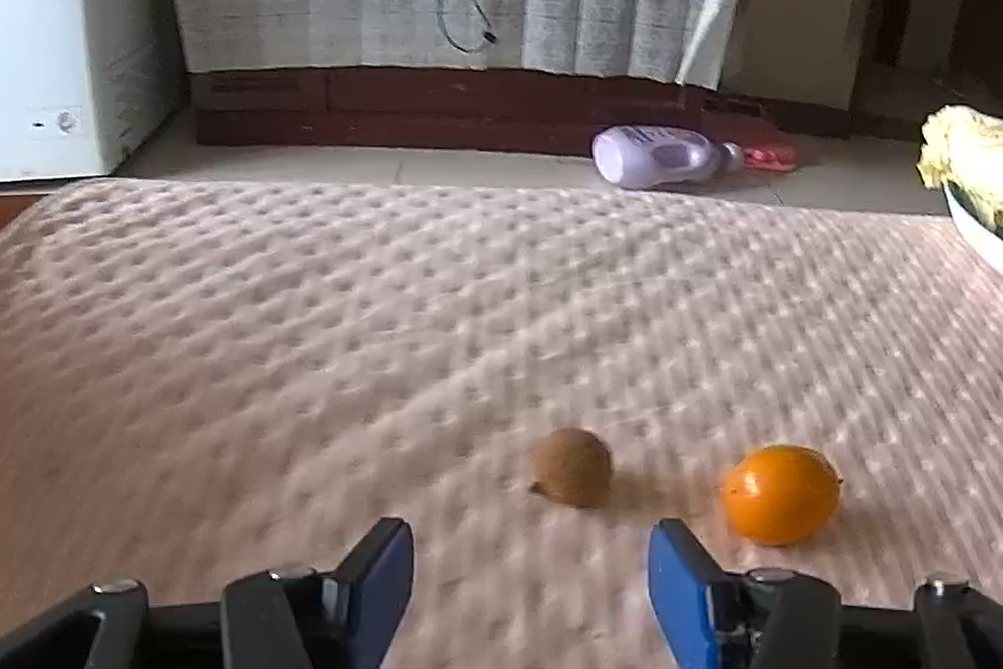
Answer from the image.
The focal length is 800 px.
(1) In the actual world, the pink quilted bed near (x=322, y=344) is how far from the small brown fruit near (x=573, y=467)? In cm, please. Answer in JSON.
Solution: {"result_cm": 12.7}
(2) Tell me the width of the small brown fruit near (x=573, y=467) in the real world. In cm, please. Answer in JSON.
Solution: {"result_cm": 2.8}
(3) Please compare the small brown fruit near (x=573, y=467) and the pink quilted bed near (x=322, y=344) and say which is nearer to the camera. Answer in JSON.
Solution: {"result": "small brown fruit"}
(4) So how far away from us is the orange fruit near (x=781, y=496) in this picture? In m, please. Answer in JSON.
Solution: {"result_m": 0.237}
